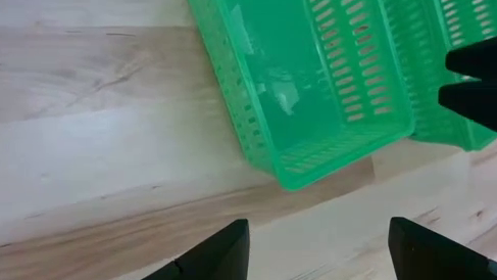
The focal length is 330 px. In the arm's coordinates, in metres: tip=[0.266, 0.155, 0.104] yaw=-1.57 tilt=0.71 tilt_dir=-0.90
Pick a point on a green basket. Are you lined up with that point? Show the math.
Green basket: pixel (298, 41)
Spot straight below the gripper: (203, 219)
Error right in the image ≈ 0.067 m
Error up in the image ≈ 0.128 m
Image right, in the arm's axes = (cos(yaw), sin(yaw)) = (cos(-1.57), sin(-1.57)) = (0.001, -1.000)
Image up, in the arm's axes = (-sin(yaw), cos(yaw)) = (1.000, 0.001)
Move = error right * image right + error up * image up = 0.067 * (0.001, -1.000) + 0.128 * (1.000, 0.001) = (0.128, -0.067) m
Target = tip + move = (0.266, 0.155) + (0.128, -0.067) = (0.394, 0.088) m
Distance to move = sqrt(0.128^2 + (-0.067)^2) = 0.144 m
Lined up (within 0.02 m)? 0.144 >= 0.02, so no
